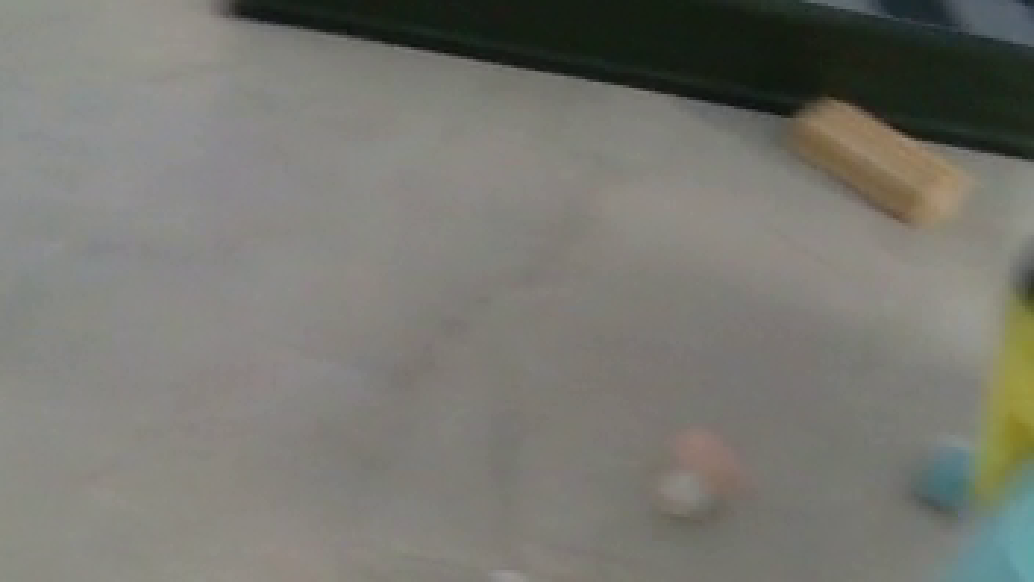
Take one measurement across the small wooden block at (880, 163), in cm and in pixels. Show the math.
Real span: about 7.0 cm
Edge pixels: (801, 116), (957, 210)
Span in pixels = sqrt((957 - 801)^2 + (210 - 116)^2) = 182 px
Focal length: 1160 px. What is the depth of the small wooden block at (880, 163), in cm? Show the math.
Depth = focal length * real span / span in pixels = 1160 * 7.0 / 182 = 44.6 cm
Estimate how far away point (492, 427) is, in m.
0.324
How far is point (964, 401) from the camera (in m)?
0.370
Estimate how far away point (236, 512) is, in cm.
28.9
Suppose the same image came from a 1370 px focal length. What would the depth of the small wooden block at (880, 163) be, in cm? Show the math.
Depth = focal length * real span / span in pixels = 1370 * 7.0 / 182 = 52.7 cm
